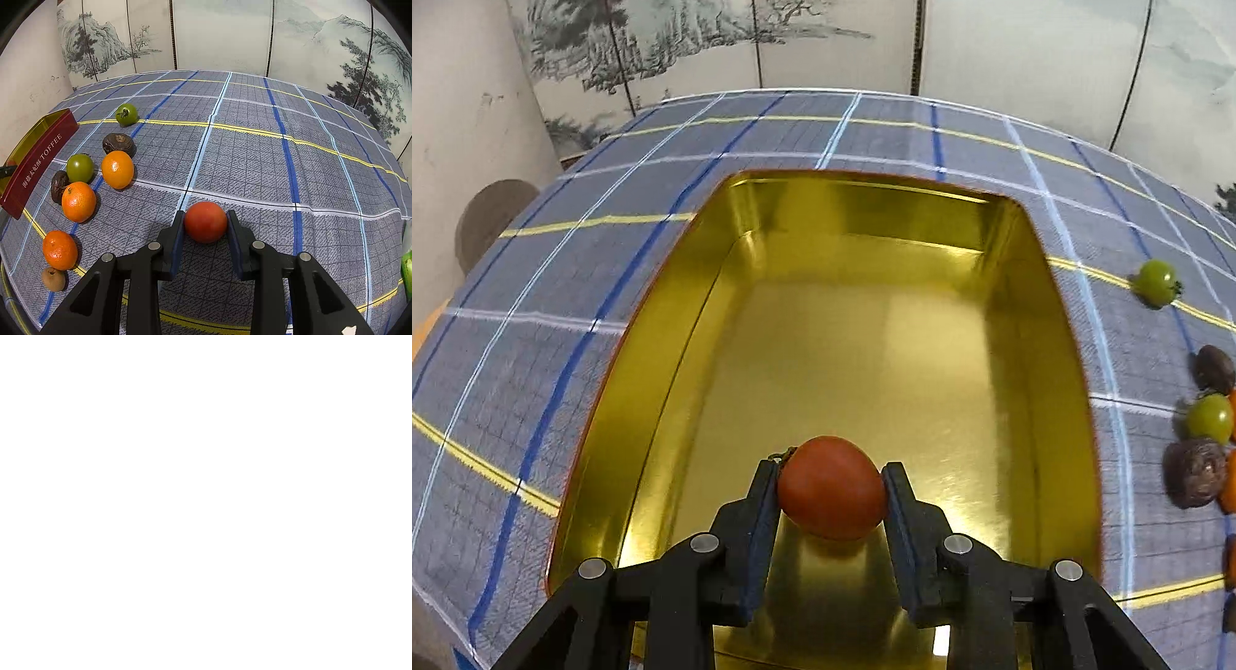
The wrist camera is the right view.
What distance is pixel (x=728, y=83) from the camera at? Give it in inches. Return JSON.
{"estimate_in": 37.5}

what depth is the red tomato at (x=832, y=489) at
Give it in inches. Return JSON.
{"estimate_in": 3.9}

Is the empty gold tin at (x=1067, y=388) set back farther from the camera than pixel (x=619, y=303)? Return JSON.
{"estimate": false}

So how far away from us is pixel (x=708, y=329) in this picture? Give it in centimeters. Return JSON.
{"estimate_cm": 19.6}

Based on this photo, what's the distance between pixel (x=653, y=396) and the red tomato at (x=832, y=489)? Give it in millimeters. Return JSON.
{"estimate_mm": 100}

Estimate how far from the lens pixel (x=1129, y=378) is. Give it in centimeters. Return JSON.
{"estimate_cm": 17.2}

